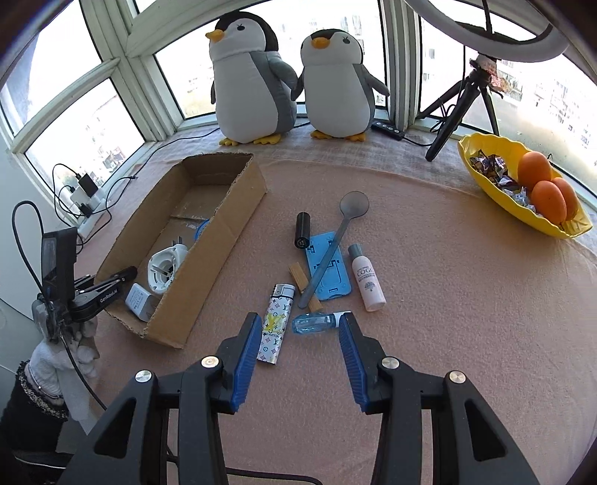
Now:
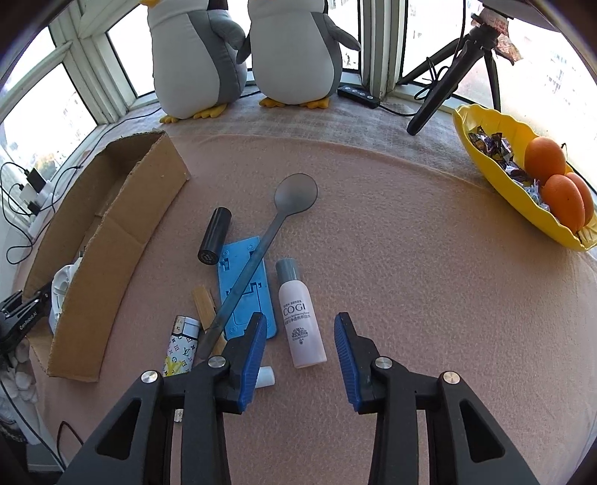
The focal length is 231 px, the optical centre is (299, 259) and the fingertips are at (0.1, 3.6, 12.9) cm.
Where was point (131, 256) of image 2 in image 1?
[227, 246]
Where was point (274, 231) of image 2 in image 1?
[343, 228]
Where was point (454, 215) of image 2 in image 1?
[460, 217]
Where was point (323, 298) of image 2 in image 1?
[379, 269]
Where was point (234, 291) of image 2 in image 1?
[321, 266]
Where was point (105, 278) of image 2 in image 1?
[209, 260]
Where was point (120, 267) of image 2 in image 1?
[219, 253]
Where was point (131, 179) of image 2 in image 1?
[234, 186]
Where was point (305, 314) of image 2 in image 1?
[372, 274]
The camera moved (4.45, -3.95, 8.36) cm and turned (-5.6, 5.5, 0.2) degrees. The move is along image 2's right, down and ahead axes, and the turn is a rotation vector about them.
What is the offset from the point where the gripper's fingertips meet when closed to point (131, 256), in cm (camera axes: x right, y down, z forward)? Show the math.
Same point in image 1: (227, 246)
Lens distortion: too large to triangulate
Estimated depth: about 17.3 cm
Right of the camera: about -15.6 cm
Down from the camera: about -0.3 cm
From the fingertips = (right, down, depth) - fingertips = (-15.6, -0.3, 17.3) - (0.1, 3.6, 12.9) = (-15.7, -3.9, 4.4) cm
Between the fingers? no
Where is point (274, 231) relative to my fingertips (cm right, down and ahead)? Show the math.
Same point in image 1: (343, 228)
Lens distortion: small
Without the rotation = (343, 228) rotated by (5.6, -5.5, -0.2) degrees = (321, 205)
Shift in x = 321 - 274 = 47 px
Pixels from centre = 321 - 299 = 22 px
Depth = (focal length * move right - pixels from centre * move ahead) / shift = (231 * 4.45 - 22 * 8.36) / 47 = (1027.95 - 183.92) / 47 = 844.03 / 47 = 18.0 cm
Right of the camera = (x - centre x) * depth / focal length = (274 - 299) * 18.0 / 231 = -1.9 cm
Down from the camera = (y - centre y) * depth / focal length = (231 - 259) * 18.0 / 231 = -2.2 cm
From the fingertips = (right, down, depth) - fingertips = (-1.9, -2.2, 18.0) - (0.1, 3.6, 12.9) = (-2.0, -5.8, 5.1) cm
Between the fingers? no
